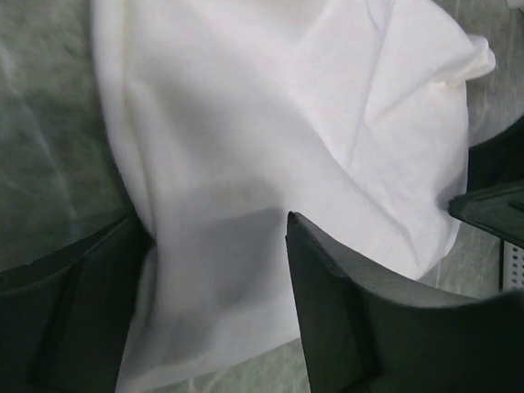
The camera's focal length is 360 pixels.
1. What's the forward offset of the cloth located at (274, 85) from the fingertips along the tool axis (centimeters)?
6.0cm
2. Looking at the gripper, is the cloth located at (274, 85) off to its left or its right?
right
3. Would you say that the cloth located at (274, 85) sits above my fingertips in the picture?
yes
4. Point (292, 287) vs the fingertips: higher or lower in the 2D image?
lower
